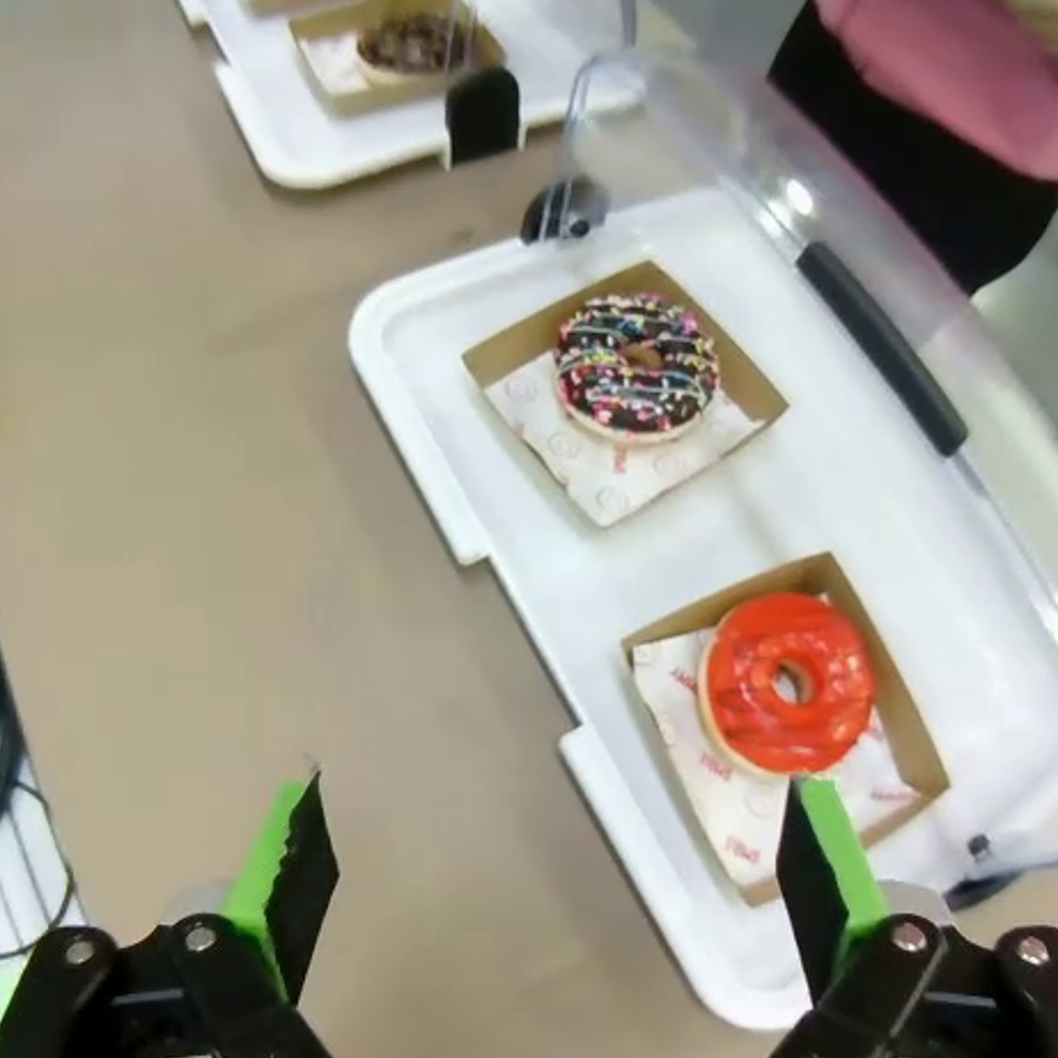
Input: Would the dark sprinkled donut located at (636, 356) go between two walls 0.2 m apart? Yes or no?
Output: yes
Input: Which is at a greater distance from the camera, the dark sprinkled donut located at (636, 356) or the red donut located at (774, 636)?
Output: Looks like the dark sprinkled donut.
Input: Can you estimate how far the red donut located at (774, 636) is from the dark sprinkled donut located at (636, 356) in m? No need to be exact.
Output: The distance is about 0.18 m.
